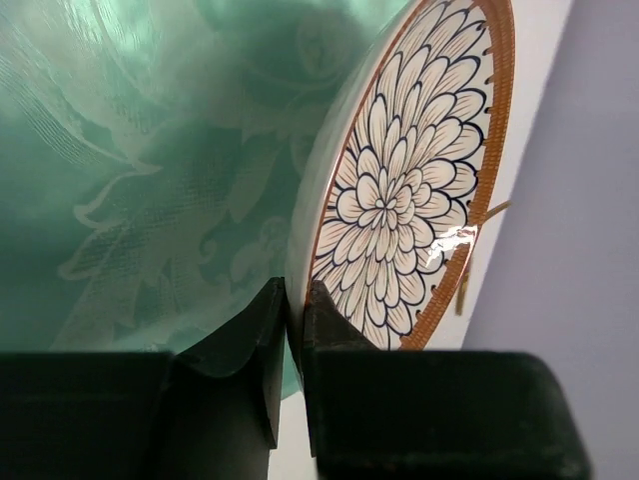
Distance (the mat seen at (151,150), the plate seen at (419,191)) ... 151 mm.
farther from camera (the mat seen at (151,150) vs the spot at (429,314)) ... The spot at (429,314).
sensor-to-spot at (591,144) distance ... 557 mm.
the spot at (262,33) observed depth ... 188 mm.
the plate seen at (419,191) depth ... 237 mm.
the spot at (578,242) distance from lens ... 595 mm.
